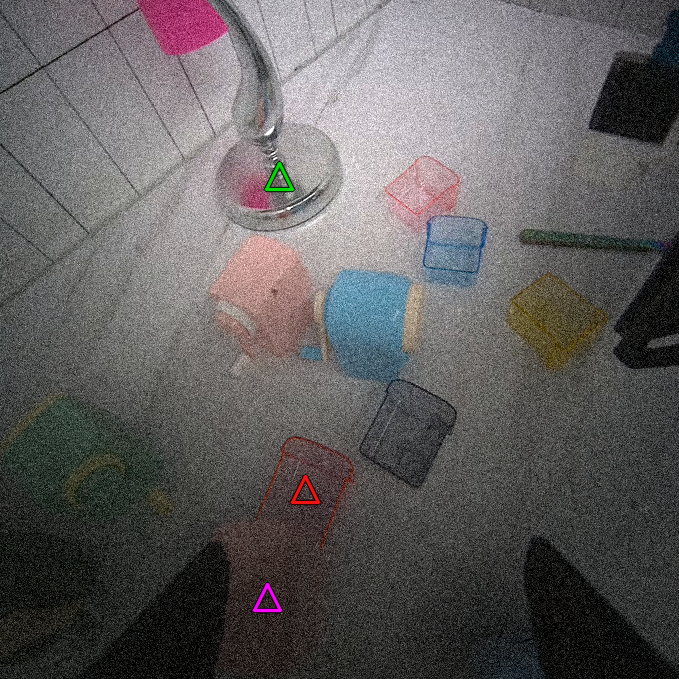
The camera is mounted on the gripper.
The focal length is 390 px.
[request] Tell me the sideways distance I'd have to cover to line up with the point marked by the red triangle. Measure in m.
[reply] left by 0.041 metres
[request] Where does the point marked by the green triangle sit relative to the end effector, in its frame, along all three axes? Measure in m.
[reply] left by 0.089 metres, then up by 0.044 metres, then forward by 0.391 metres
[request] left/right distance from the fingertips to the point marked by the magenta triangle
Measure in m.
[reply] left by 0.047 metres
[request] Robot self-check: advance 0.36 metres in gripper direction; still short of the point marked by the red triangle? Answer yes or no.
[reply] no
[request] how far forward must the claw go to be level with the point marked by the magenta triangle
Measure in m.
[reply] 0.056 metres
